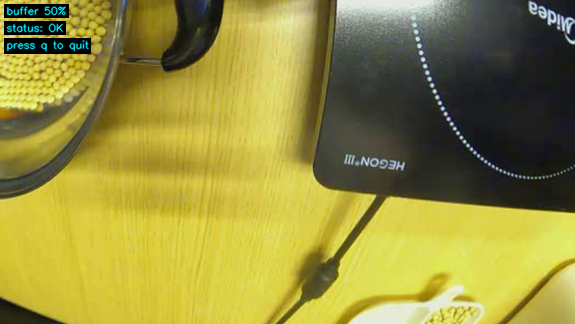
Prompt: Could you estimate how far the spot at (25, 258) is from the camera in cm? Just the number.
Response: 29.7

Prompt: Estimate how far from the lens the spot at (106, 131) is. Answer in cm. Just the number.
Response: 22.7

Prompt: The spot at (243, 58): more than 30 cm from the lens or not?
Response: No

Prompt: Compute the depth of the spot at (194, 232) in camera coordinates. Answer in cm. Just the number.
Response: 27.0

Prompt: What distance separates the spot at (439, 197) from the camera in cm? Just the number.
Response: 18.9

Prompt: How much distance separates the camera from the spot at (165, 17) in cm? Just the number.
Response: 18.9

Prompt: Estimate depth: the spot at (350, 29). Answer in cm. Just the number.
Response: 15.1

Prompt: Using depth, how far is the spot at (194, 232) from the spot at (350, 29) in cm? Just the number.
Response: 20.6

